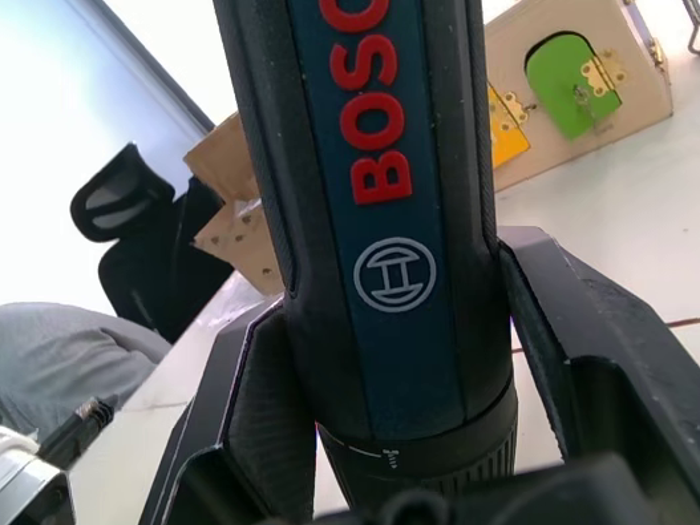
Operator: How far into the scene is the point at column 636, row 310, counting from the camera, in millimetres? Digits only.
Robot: 63
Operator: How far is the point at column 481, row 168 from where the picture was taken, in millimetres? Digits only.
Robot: 68
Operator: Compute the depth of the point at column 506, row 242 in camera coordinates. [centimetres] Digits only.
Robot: 8.0
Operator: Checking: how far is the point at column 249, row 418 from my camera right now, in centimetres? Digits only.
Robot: 6.8
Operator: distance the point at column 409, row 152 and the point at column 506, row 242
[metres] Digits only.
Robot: 0.026
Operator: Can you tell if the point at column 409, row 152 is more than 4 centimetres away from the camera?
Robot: yes
